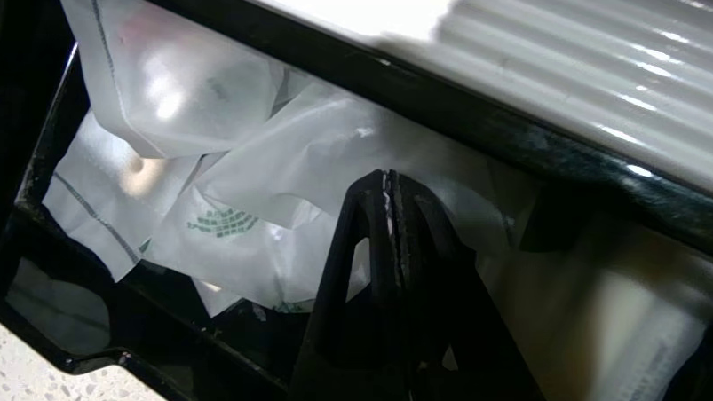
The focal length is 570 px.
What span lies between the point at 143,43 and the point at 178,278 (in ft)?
0.215

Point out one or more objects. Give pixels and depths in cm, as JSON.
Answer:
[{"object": "packets", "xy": [202, 159], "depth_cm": 14.8}, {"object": "pale packet", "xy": [629, 335], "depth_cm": 11.2}]

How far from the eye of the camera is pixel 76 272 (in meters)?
0.164

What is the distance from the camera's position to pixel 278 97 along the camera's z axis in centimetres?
14.0

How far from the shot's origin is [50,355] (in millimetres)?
125

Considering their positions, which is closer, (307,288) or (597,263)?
(597,263)

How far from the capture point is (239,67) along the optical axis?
138 millimetres

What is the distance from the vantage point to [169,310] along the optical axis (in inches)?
6.47

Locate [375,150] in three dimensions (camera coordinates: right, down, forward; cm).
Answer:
(0.4, -1.1, 12.5)

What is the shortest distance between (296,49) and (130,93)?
0.061m

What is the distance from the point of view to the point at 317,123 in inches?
5.04

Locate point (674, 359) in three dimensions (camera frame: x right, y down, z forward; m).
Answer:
(0.063, 0.031, 0.112)

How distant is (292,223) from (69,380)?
4.68 inches

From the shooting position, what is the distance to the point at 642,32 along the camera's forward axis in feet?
0.269

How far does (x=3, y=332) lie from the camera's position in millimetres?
206

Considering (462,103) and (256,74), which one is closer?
(462,103)

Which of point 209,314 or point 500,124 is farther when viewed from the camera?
point 209,314
